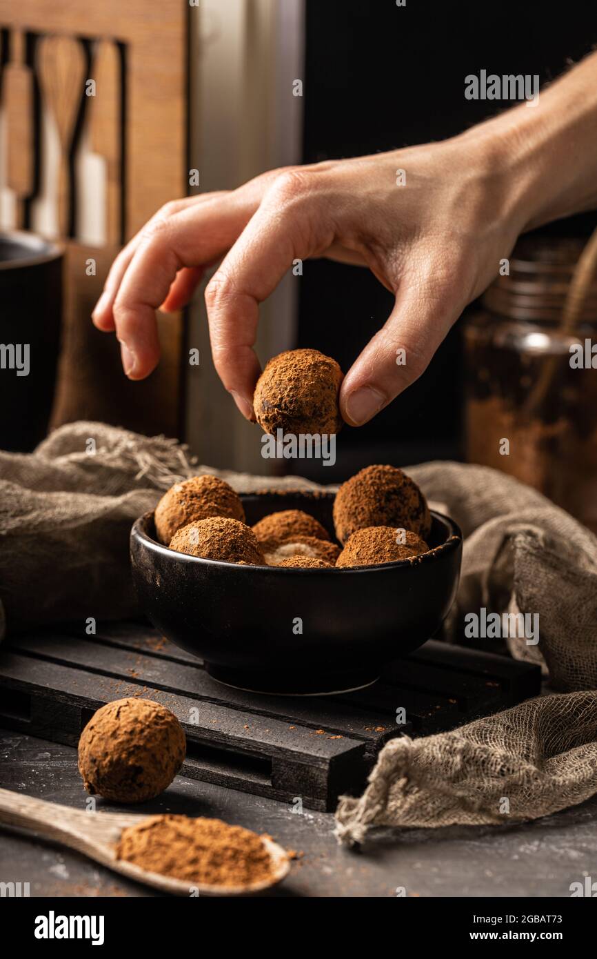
The estimated depth of the cocoa dusted truffle at [130, 750] from the camera is sixty-three centimetres.
The cocoa dusted truffle at [130, 750] is roughly four centimetres across.
As the crow flies, the cocoa dusted truffle at [130, 750] to the black container at [294, 599] is eight centimetres.
Lengthwise, the black container at [294, 599] comes in at around eleven centimetres.
